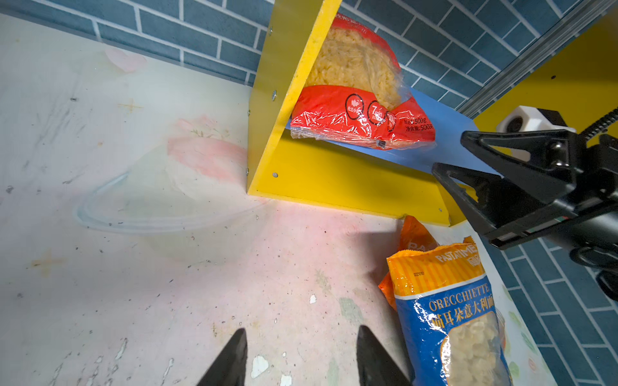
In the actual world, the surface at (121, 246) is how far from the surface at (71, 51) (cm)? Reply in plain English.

Straight-line distance, the surface at (121, 246) to the surface at (71, 51): 29.8 centimetres.

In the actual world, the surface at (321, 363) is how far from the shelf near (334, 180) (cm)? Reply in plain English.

Straight-line distance, the surface at (321, 363) to the shelf near (334, 180): 27.4 centimetres.

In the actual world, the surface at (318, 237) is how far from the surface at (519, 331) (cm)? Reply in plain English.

Straight-line distance, the surface at (318, 237) to the surface at (519, 331): 52.6 centimetres.

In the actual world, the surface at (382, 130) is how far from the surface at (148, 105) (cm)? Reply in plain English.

Straight-line distance, the surface at (382, 130) to the surface at (148, 105): 34.2 centimetres.

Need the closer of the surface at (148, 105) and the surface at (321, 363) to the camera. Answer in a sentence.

Between the surface at (148, 105) and the surface at (321, 363), the one that comes first in depth is the surface at (321, 363).

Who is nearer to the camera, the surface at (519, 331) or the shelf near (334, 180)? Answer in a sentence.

In the depth comparison of the surface at (519, 331) and the shelf near (334, 180), the closer one is the shelf near (334, 180).

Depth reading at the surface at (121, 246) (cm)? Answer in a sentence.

The camera is separated from the surface at (121, 246) by 24.0 centimetres.

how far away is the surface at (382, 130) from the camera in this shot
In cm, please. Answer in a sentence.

The surface at (382, 130) lies at roughly 23.0 centimetres from the camera.

